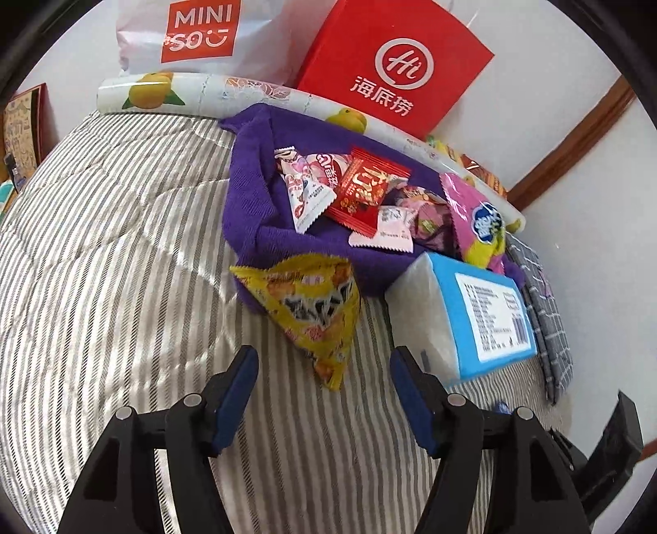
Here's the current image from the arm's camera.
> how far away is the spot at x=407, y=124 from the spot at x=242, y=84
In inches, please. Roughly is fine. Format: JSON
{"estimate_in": 10}
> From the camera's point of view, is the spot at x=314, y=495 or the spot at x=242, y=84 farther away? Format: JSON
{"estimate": "spot at x=242, y=84"}
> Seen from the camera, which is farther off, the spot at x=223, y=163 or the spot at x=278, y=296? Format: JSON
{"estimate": "spot at x=223, y=163"}
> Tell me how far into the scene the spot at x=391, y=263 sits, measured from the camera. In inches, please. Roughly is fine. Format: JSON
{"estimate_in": 7}
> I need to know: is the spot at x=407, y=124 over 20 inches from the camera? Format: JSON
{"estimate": false}
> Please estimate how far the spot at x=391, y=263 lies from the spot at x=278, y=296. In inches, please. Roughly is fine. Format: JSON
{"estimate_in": 3}
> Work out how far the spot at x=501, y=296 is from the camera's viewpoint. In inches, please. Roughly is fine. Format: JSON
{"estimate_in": 7}
